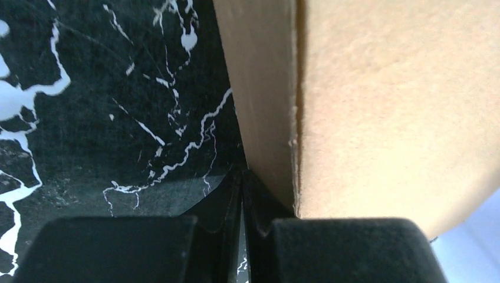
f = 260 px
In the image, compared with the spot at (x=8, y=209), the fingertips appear higher.
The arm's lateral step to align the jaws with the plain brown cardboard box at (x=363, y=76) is 3.7 cm to the right.
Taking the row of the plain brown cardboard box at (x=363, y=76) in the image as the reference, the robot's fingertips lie below it.
